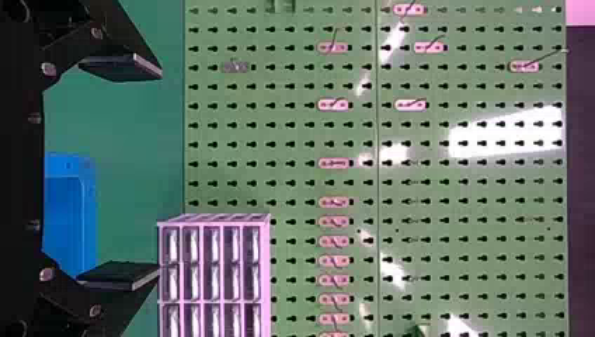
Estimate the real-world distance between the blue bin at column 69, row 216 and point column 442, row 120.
79.2 cm.
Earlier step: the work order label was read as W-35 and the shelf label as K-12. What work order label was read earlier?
W-35
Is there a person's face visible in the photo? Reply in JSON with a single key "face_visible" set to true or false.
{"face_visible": false}
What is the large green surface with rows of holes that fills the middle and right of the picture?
A green pegboard
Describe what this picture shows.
A black gripper at the left faces a green pegboard fitted with small pink hook mounts, with a pink rack of small compartments at the bottom and a blue object at the left.
